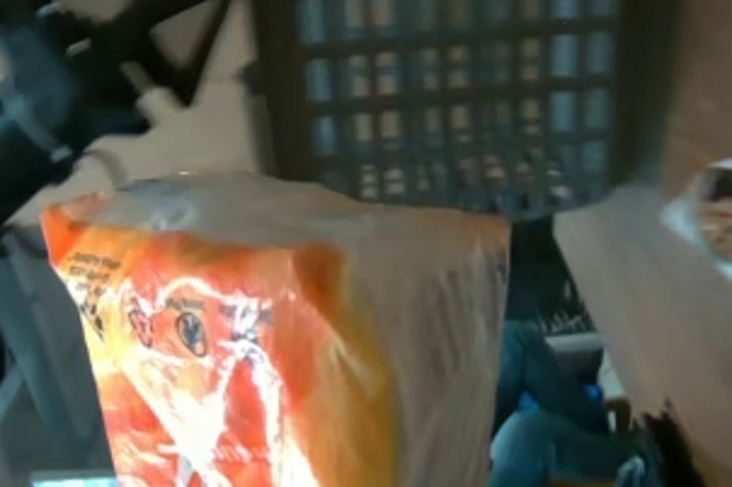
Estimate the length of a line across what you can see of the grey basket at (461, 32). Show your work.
Actual size: about 26.5 cm
Opposite edges: (258, 70), (658, 70)
Apparent size = 658 - 258 = 400 px
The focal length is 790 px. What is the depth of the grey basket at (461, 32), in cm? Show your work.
Depth = focal length * actual size / apparent size = 790 * 26.5 / 400 = 52.3 cm
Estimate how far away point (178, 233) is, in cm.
9.5
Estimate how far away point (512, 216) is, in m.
0.57
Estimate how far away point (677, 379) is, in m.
0.54
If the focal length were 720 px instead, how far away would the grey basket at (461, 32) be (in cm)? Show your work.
Depth = focal length * actual size / apparent size = 720 * 26.5 / 400 = 47.7 cm
